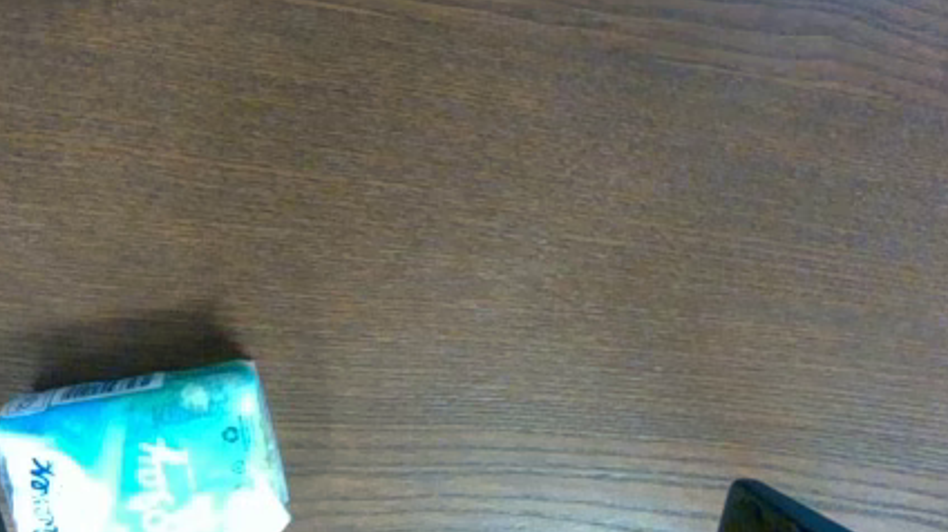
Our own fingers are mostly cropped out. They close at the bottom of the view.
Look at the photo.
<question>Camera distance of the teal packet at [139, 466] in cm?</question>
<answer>20.1 centimeters</answer>
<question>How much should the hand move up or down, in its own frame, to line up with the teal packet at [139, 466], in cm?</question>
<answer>6.6 centimeters down</answer>
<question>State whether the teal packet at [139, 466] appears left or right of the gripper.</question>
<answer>left</answer>
